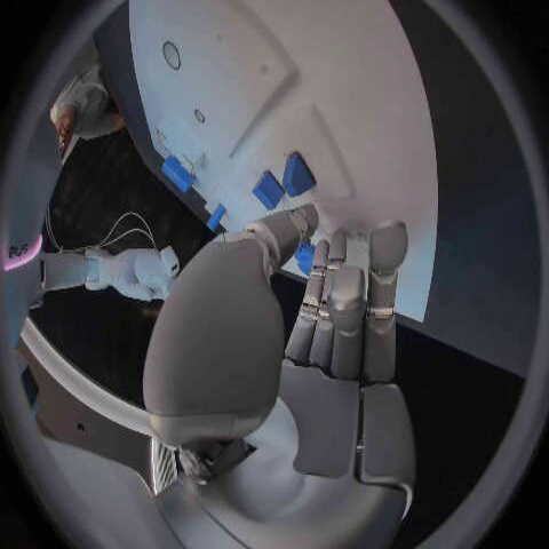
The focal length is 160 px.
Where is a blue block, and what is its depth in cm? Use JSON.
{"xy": [297, 180], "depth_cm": 9.7}
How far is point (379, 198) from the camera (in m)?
0.09
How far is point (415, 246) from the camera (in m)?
0.09
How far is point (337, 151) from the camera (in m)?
0.08
